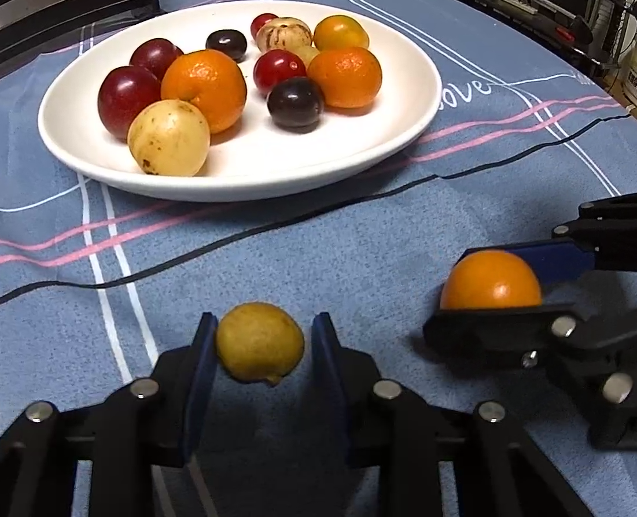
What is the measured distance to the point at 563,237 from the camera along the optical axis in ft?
0.38

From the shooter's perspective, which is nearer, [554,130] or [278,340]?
[278,340]

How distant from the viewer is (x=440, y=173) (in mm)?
181

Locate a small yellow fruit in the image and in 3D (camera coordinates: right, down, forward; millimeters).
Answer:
(260, 349), at (-17, 28, 105)

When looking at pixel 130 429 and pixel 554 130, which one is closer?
pixel 130 429

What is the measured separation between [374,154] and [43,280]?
5.91 inches

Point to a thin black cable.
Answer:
(148, 272)

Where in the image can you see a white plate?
(403, 125)

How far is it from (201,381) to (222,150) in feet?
0.41

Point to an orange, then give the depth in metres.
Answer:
[490,281], 0.109 metres

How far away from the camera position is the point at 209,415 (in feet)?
0.35

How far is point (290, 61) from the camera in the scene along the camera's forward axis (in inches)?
7.12

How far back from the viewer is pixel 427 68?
0.20 meters

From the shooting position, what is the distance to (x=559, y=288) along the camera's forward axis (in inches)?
5.71

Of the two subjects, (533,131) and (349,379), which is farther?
(533,131)

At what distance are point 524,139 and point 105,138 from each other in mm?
270

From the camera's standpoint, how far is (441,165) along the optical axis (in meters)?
0.19

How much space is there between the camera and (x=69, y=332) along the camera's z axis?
0.11 meters

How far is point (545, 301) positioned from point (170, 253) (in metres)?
0.17

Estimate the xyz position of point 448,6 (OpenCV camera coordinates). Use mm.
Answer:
(186, -321, 359)

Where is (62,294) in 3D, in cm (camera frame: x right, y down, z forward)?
(-10.4, 1.7, 11.8)
